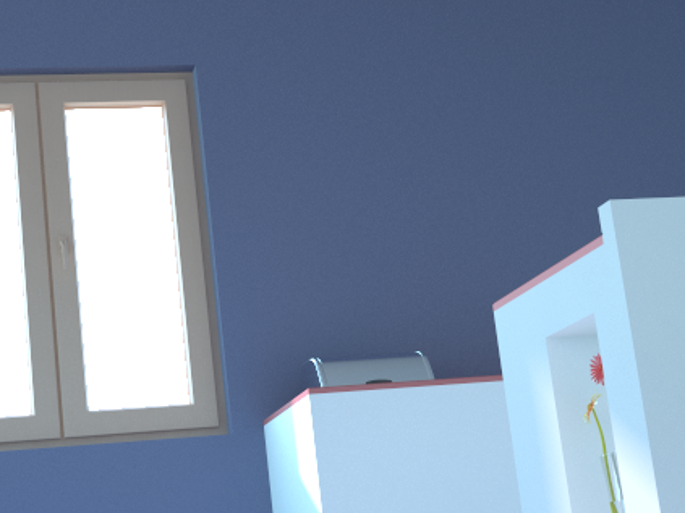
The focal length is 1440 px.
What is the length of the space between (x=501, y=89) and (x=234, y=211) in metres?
1.09

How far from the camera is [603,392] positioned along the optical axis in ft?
9.57

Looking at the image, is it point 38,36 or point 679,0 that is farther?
point 679,0

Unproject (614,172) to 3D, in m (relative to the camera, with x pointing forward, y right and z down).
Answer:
(5.18, 0.96, -0.30)

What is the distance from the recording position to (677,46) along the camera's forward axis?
17.7 feet

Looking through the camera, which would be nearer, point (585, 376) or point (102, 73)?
point (585, 376)

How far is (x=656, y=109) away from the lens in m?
5.30

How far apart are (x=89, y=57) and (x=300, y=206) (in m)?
0.86

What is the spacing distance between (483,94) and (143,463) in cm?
178

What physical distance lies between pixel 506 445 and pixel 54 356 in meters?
1.45

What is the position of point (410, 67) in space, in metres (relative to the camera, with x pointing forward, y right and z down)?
(5.08, 0.24, -0.66)

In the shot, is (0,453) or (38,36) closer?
(0,453)

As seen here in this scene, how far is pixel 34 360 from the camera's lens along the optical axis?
4.51 meters

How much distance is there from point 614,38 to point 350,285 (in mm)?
1410

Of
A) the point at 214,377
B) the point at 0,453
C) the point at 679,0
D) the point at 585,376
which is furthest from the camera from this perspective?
the point at 679,0

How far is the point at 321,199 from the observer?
16.0 ft

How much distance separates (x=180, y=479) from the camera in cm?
449

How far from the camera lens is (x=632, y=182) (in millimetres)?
5194

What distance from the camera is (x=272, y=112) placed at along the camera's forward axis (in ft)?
16.1

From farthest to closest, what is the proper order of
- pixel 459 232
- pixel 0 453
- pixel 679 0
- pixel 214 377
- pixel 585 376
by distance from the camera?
1. pixel 679 0
2. pixel 459 232
3. pixel 214 377
4. pixel 0 453
5. pixel 585 376

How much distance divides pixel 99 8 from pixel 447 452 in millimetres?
1930

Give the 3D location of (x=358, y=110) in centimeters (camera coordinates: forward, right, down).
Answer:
(499, 5, -50)

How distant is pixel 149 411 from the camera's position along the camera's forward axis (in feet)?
15.0
